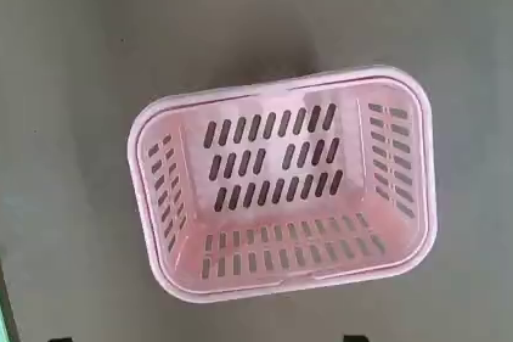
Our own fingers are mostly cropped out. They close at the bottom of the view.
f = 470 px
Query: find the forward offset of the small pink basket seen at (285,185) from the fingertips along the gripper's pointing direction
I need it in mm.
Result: 435 millimeters
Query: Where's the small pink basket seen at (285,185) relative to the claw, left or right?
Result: right
